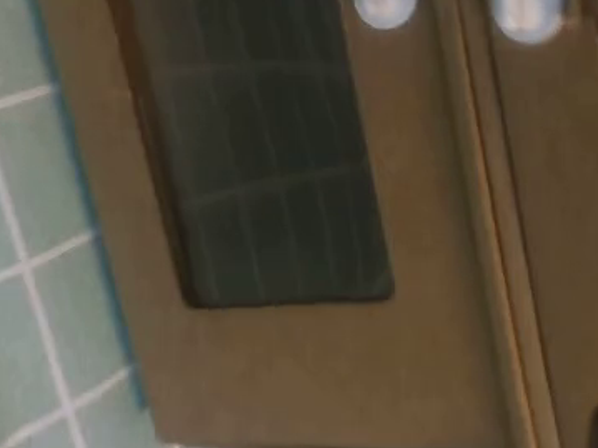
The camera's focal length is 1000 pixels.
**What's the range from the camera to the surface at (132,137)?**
31.4 cm

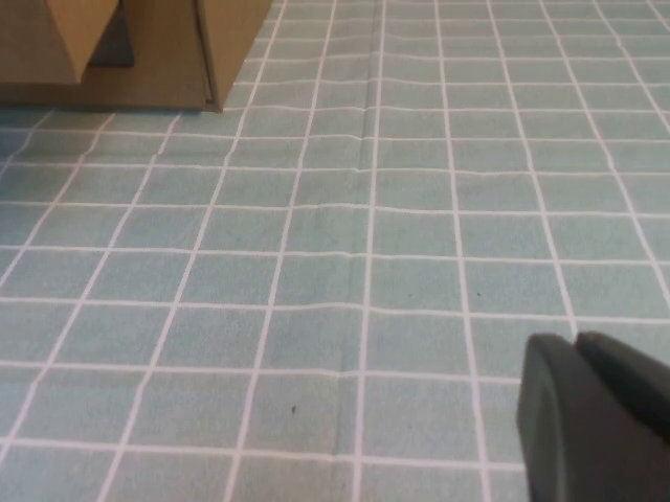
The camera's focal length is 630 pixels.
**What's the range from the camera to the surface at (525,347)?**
29.2 cm

